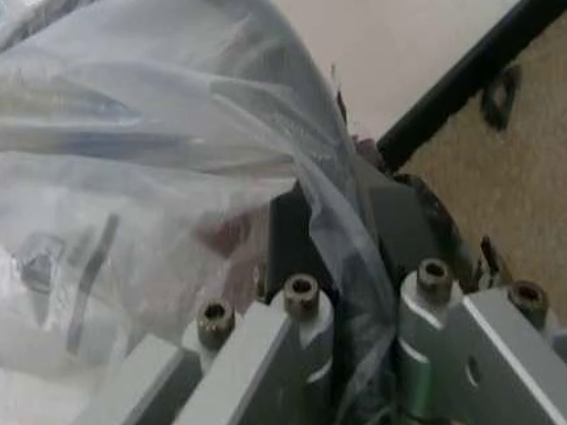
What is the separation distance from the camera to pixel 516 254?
0.449 metres

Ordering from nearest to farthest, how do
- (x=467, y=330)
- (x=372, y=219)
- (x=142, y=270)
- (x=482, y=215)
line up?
1. (x=467, y=330)
2. (x=372, y=219)
3. (x=142, y=270)
4. (x=482, y=215)

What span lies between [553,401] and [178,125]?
10.4 cm

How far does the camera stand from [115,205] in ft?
0.431

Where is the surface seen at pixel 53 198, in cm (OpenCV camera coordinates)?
(-7.3, -0.4, 13.5)

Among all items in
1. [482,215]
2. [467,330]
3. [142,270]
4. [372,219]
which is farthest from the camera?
[482,215]

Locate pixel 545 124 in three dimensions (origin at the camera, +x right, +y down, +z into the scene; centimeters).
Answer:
(30.3, -7.6, 48.3)

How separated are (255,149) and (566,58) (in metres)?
0.525

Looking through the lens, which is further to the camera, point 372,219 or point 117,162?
point 117,162

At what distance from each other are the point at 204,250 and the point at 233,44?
0.154 ft

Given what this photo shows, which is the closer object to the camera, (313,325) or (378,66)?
(313,325)

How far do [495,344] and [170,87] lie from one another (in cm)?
9.8

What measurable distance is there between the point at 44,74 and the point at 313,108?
8.8 centimetres

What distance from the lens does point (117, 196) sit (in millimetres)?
132

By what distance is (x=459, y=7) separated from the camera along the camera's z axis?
0.482 metres

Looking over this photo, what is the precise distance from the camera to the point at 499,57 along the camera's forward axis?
1.730 feet

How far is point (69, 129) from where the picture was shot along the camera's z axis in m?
0.135

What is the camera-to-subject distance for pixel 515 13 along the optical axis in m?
0.504

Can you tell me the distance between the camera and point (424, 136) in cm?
55.8

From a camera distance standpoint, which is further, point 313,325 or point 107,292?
point 107,292

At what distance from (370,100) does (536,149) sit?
192 millimetres

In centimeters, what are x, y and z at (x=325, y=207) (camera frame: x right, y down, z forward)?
(1.0, -0.1, 10.4)

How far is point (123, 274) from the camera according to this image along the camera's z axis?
129 millimetres
